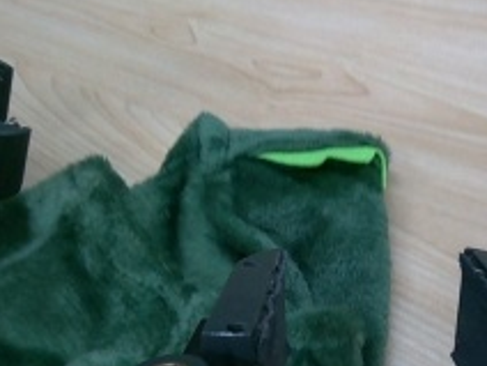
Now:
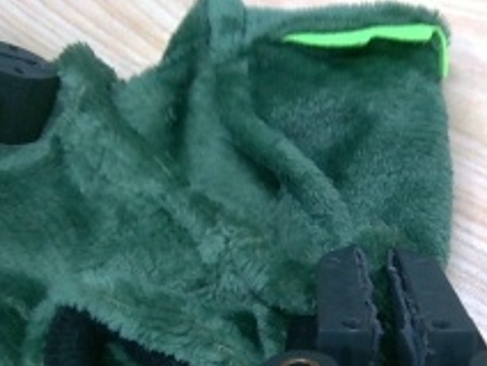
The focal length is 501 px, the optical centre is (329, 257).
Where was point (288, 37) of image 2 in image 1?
[262, 155]
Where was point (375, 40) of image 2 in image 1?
[329, 160]
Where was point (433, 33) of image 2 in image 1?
[374, 154]
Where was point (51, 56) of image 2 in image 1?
[67, 163]
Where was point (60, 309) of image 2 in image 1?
out of view
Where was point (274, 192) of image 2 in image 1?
hidden
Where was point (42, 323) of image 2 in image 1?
out of view
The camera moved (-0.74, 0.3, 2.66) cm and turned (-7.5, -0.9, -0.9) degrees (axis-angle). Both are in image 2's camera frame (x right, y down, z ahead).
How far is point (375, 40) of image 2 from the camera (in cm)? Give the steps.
Match in image 1: (329, 160)
Lens distortion: small
With the camera's turn undone = (329, 160) rotated by (7.5, 0.9, 0.9) degrees = (339, 90)
Shift in y = 90 − 40 = 50 px
Pixels from centre = 90 − 257 = -167 px
Depth = (focal length × move down − pixels from centre × move ahead) ÷ shift = (501 × 0.3 − (-167) × 2.66) ÷ 50 = (150.3 − (-444.22)) ÷ 50 = 594.52 ÷ 50 = 11.9 cm
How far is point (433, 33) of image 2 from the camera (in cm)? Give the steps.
Match in image 1: (374, 154)
Lens distortion: small
With the camera's turn undone = (374, 154) rotated by (7.5, 0.9, 0.9) degrees = (386, 84)
Shift in y = 84 − 33 = 51 px
Pixels from centre = 84 − 257 = -173 px
Depth = (focal length × move down − pixels from centre × move ahead) ÷ shift = (501 × 0.3 − (-173) × 2.66) ÷ 51 = (150.3 − (-460.18)) ÷ 51 = 610.48 ÷ 51 = 12.0 cm
